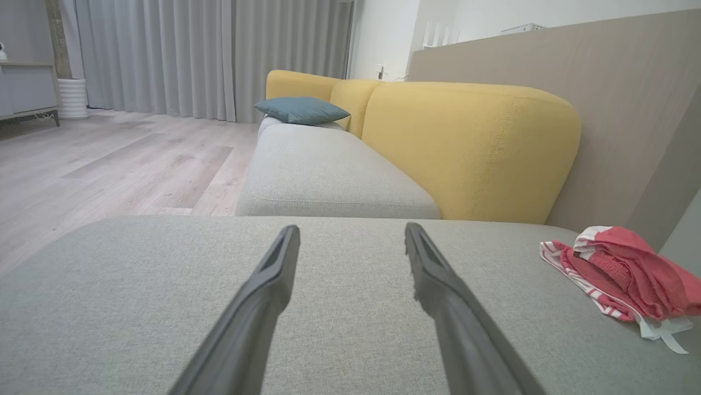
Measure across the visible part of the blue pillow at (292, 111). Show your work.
Actual span ≈ 56.5 cm
Endpoints: (261, 111), (345, 111)
Span in pixels = 345 - 261 = 84 px
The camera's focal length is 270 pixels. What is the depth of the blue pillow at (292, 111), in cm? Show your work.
Distance = focal length · actual span / span in pixels = 270 · 56.5 / 84 = 181.6 cm
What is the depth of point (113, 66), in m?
2.968
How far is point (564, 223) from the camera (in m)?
0.775
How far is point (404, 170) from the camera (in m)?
1.092
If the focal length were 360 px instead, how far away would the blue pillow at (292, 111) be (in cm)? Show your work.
Distance = focal length · actual span / span in pixels = 360 · 56.5 / 84 = 242.1 cm
